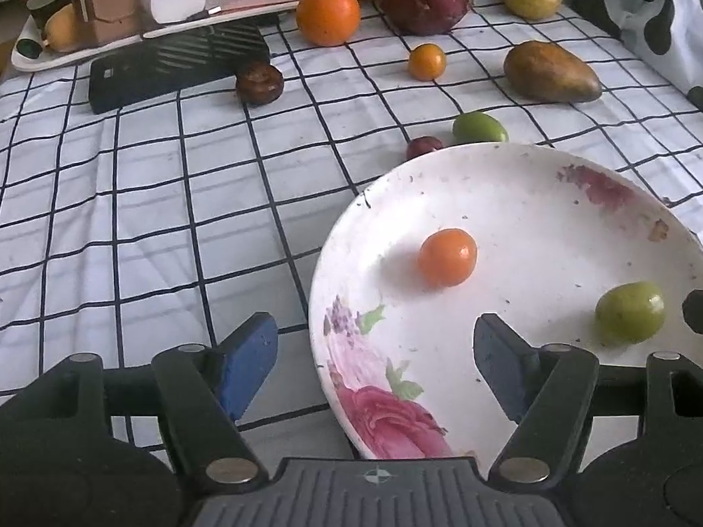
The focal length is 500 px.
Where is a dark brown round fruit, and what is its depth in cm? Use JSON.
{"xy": [259, 82], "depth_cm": 32.1}
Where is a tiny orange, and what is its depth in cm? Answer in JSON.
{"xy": [427, 60], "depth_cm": 34.8}
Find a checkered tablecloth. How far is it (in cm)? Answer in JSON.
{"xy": [114, 199], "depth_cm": 26.9}
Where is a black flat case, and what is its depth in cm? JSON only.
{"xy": [178, 66], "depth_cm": 34.6}
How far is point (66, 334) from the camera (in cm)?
20.7
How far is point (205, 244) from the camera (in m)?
0.25
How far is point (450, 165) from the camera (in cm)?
25.9
